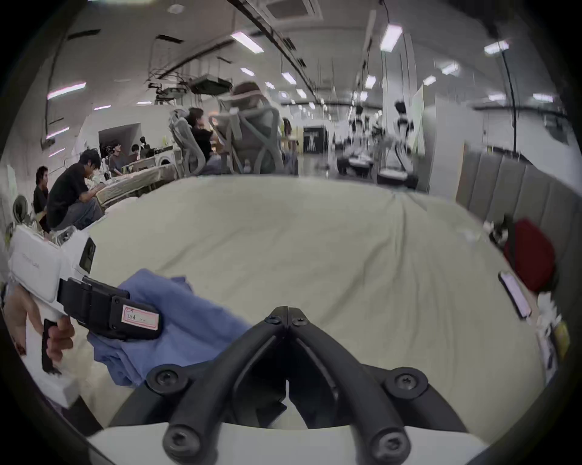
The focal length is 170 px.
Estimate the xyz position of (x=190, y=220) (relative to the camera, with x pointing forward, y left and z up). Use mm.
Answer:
(487, 317, 40)

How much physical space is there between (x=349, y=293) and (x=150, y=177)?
225.4 centimetres

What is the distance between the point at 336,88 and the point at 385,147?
15.748ft

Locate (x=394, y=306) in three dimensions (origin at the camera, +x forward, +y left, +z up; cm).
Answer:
(22.5, -16.2, -11.6)

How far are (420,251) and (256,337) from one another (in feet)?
1.401

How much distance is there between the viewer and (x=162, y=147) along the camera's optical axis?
203.9 cm

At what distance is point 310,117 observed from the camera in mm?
6140

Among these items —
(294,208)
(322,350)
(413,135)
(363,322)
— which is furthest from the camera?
(413,135)

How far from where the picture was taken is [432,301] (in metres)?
0.219

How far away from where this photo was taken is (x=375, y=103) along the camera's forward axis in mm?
5049

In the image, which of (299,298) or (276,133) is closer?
(299,298)

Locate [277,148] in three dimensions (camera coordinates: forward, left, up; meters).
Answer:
(1.136, 0.099, 0.604)

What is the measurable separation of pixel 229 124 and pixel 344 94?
7126mm

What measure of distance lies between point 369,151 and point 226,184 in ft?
11.354

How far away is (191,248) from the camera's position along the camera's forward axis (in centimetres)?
35.6

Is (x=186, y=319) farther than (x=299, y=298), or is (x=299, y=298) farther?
(x=299, y=298)

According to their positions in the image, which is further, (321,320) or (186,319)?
(321,320)

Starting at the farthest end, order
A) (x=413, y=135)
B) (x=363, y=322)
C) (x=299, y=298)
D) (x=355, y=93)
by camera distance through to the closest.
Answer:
(x=355, y=93) > (x=413, y=135) > (x=299, y=298) > (x=363, y=322)

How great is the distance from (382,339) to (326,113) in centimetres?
778.3

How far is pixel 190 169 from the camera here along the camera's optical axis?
142.1 cm

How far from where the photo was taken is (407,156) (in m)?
2.228

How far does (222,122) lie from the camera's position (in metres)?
0.946

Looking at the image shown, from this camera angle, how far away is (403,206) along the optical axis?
1.959 ft
